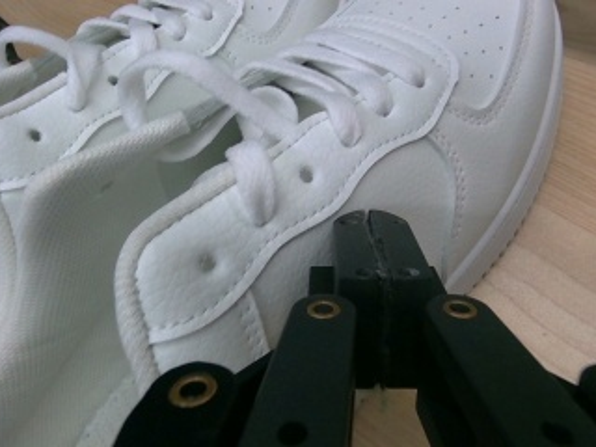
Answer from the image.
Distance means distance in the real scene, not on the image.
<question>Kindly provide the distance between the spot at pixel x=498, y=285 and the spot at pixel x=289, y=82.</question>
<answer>around 11 cm</answer>
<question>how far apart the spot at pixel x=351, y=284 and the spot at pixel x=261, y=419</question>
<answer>around 3 cm</answer>
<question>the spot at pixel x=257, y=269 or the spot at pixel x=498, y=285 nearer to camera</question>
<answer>the spot at pixel x=257, y=269</answer>
